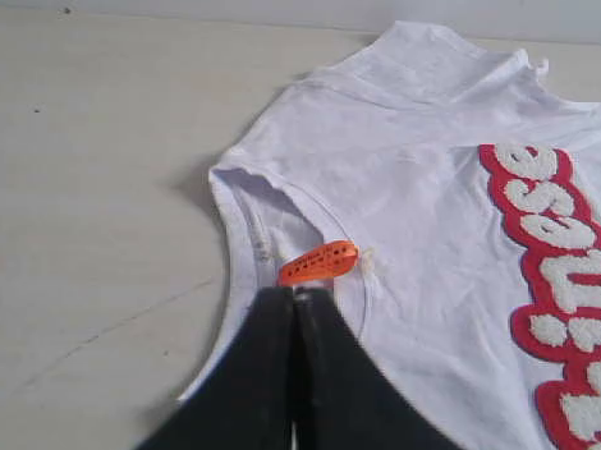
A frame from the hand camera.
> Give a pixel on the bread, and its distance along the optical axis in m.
not in this picture
> Tell me how far into the scene the orange tag at column 319, row 262 sits, measured from the camera. A rough figure will do.
0.36 metres
> Estimate how far the spot at column 545, row 0 lies from the spot at column 120, row 256 in the physical scene. A rough figure will do.
0.50 metres
> Say whether the spot at column 175, row 211 is located less than 0.2 metres from the camera that shot this. Yes or no?
no
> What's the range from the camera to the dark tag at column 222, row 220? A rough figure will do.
not in this picture
